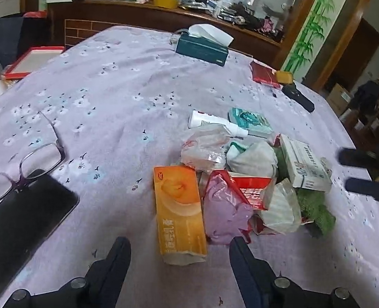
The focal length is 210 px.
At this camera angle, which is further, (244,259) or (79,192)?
(79,192)

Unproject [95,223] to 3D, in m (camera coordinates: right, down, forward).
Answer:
(-0.097, 0.070, 0.197)

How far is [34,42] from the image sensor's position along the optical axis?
0.800 metres

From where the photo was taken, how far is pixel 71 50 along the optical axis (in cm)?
45.3

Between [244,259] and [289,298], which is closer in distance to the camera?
[289,298]

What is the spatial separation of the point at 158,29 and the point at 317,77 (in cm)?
81.7

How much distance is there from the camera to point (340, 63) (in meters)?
3.509

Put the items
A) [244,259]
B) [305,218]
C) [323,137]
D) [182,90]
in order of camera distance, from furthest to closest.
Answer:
[323,137] > [182,90] > [305,218] > [244,259]

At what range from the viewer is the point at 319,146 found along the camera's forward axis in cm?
44.7

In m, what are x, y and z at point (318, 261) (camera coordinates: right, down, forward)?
(0.185, 0.142, 0.231)

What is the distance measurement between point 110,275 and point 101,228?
0.136 m

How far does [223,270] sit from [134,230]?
103 millimetres

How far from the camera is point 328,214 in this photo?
24.1 centimetres

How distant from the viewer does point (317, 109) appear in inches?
24.58

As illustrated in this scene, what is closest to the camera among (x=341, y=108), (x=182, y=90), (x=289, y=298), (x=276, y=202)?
(x=289, y=298)

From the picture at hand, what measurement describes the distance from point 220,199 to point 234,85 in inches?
15.53

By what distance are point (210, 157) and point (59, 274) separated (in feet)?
0.619

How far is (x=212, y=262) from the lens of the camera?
0.658 ft

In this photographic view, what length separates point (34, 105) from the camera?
294 millimetres

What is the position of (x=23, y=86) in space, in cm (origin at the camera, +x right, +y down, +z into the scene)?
(-32.4, -15.0, 31.4)

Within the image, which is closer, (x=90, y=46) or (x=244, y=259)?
(x=244, y=259)

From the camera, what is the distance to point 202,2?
0.858 m

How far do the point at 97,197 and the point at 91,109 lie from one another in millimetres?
166
